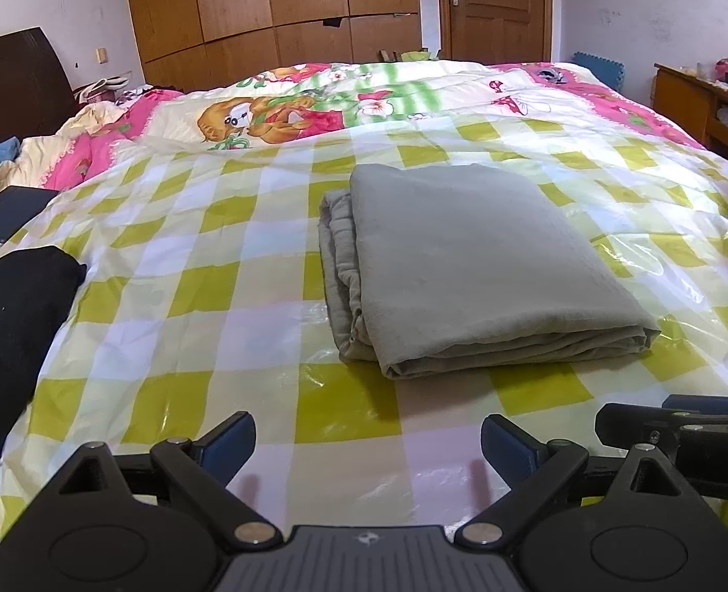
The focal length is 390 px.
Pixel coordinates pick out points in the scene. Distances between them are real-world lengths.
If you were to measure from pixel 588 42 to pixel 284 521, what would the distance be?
315.8 cm

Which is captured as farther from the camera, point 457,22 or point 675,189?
point 457,22

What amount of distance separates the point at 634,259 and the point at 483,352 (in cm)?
20.6

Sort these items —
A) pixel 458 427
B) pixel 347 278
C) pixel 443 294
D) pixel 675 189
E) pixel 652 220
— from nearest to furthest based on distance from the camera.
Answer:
pixel 458 427
pixel 443 294
pixel 347 278
pixel 652 220
pixel 675 189

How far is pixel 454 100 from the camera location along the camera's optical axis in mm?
660

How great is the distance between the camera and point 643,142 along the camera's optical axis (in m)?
0.539

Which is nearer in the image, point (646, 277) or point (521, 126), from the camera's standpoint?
point (646, 277)

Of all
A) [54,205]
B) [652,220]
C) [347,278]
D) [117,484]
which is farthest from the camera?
[54,205]

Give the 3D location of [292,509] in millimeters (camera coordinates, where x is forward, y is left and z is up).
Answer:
(157, 33, -97)

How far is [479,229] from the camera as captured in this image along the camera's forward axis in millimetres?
266

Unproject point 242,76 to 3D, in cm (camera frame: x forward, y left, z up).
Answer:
(195.8, 71.5, 131.8)

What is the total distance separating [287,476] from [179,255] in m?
0.239

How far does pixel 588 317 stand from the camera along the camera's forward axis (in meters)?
0.195

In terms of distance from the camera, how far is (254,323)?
10.09 inches

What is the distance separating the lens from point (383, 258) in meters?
0.232

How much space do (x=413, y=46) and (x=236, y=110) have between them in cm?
175.2

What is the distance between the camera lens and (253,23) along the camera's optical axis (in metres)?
1.749

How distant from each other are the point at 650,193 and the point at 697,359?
28.2 centimetres

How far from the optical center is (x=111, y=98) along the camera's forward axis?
121.3 cm

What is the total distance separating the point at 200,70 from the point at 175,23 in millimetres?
367

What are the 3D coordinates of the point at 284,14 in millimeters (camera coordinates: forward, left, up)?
(1741, 448, 1606)

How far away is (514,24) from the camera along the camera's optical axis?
2.270 m
